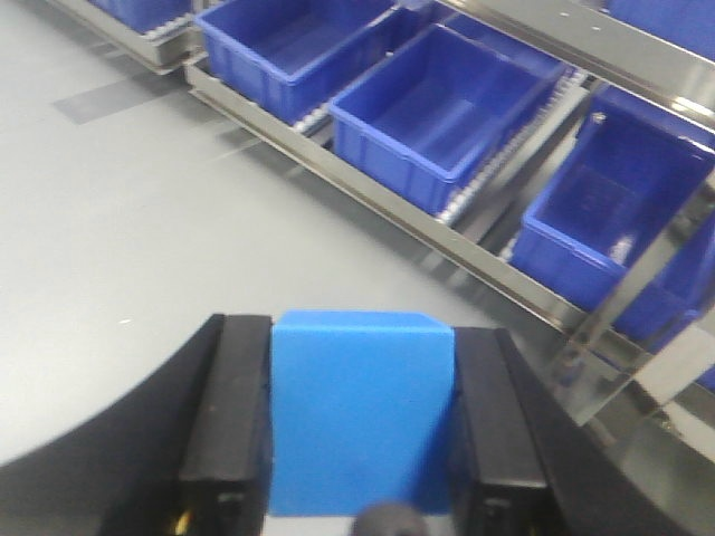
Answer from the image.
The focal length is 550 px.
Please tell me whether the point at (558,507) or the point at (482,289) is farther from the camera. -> the point at (482,289)
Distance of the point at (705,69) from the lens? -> 790 millimeters
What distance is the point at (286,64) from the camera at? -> 1504 millimeters
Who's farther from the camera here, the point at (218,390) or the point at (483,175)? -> the point at (483,175)
